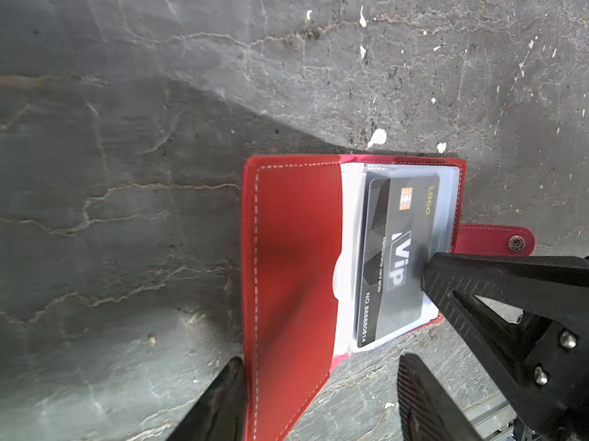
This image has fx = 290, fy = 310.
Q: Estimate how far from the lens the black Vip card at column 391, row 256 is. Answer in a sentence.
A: The black Vip card at column 391, row 256 sits about 15.2 cm away.
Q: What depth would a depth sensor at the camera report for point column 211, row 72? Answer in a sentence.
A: It's 10.9 cm away.
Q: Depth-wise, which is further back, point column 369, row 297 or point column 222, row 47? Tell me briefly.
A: point column 369, row 297
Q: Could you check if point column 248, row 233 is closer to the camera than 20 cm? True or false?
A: True.
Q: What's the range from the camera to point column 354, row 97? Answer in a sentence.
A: It's roughly 13.7 cm from the lens.
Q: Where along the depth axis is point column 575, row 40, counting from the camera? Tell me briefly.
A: Roughly 21.9 cm from the viewpoint.
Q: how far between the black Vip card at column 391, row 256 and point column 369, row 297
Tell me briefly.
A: Around 2.3 cm.
